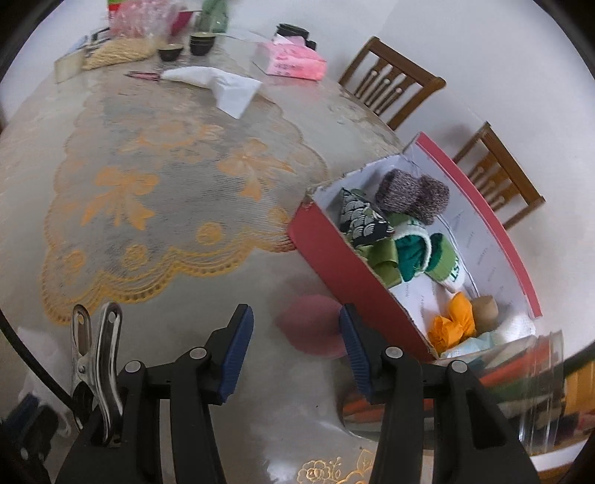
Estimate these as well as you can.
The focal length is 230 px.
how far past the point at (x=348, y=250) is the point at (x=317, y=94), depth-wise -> 234 millimetres.
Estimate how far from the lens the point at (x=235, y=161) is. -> 206 millimetres.
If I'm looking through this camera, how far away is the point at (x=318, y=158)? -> 253 millimetres.
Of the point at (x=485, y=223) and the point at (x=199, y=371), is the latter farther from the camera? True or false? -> False.
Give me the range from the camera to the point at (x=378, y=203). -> 217 millimetres.
